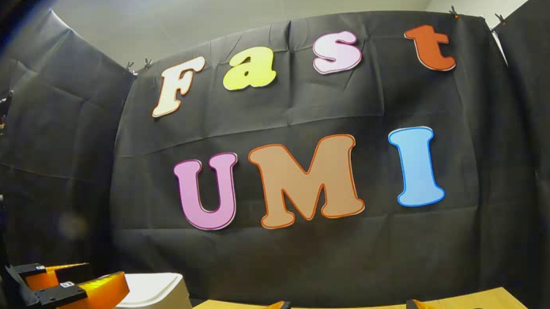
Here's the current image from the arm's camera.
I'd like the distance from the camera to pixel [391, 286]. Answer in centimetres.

Approximately 66.4cm.

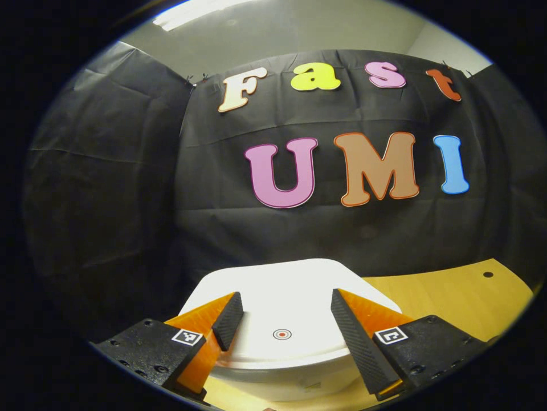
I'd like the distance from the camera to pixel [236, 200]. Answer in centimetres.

Approximately 76.6cm.

